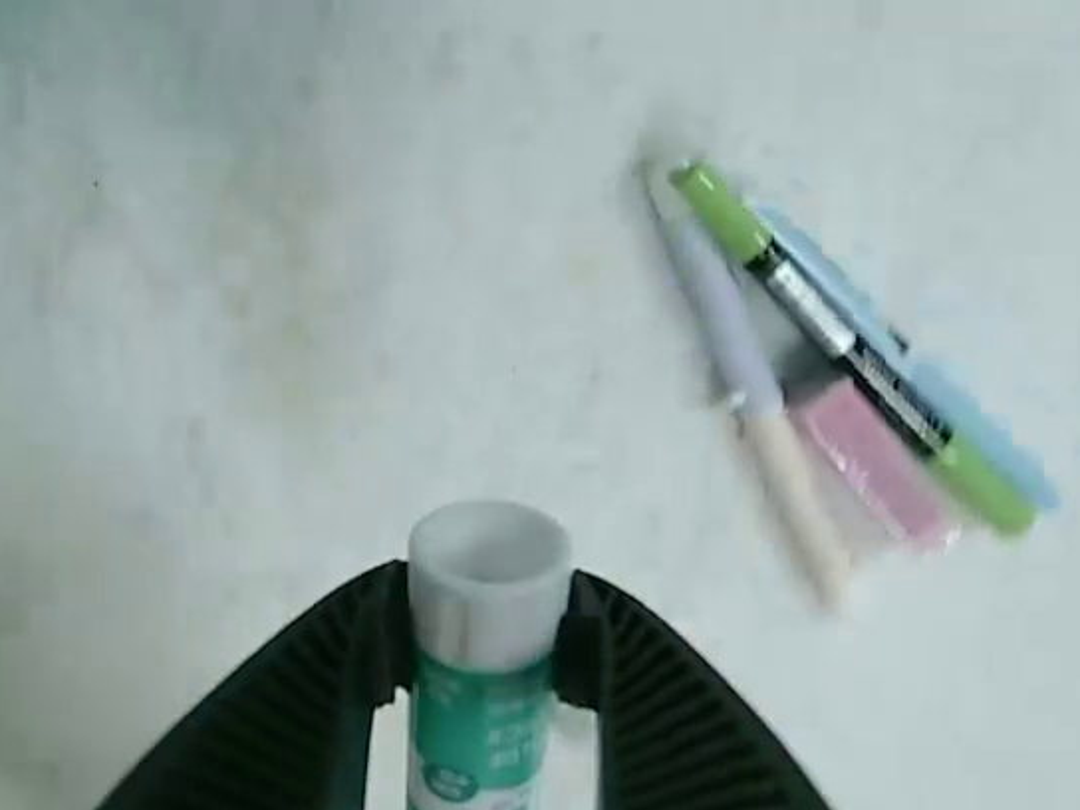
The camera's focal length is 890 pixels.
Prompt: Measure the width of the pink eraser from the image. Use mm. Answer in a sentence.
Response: The real-world width of the pink eraser is close to 18 millimetres.

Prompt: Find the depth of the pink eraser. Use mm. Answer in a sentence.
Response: Measured from the camera, the pink eraser is 240 millimetres away.

